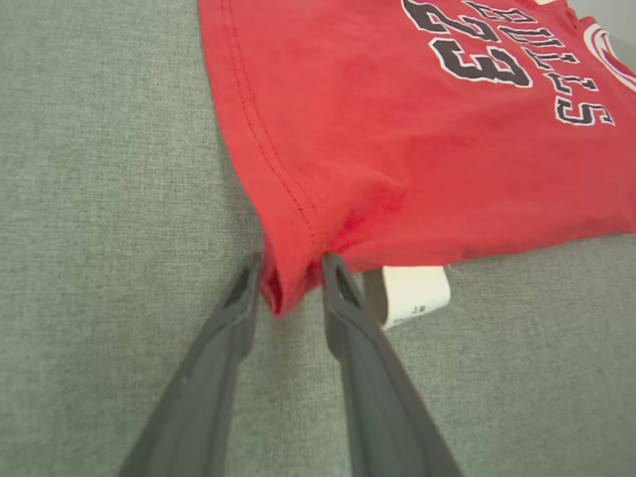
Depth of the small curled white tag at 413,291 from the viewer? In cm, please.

~12.4 centimeters

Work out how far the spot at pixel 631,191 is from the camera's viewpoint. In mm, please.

~197 millimeters

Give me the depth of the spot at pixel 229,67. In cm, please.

~13.9 centimeters

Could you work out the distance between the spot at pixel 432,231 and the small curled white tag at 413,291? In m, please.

~0.027 meters

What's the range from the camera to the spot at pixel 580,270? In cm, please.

~16.8 centimeters

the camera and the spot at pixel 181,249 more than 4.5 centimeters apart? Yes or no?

Yes

